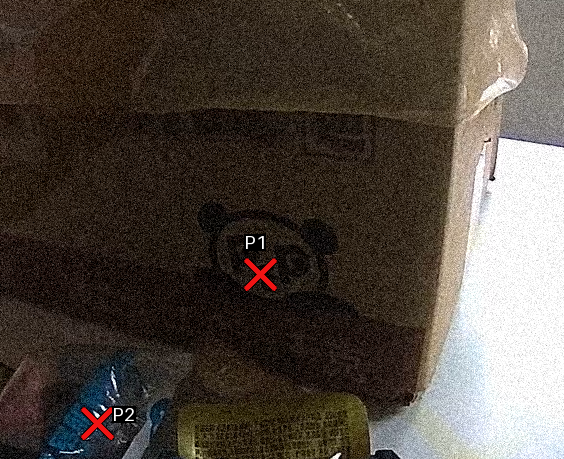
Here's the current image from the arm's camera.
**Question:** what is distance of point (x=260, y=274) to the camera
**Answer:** 0.185 metres

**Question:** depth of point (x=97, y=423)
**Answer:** 0.147 metres

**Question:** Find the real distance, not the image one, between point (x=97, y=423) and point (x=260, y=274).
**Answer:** 0.068 metres

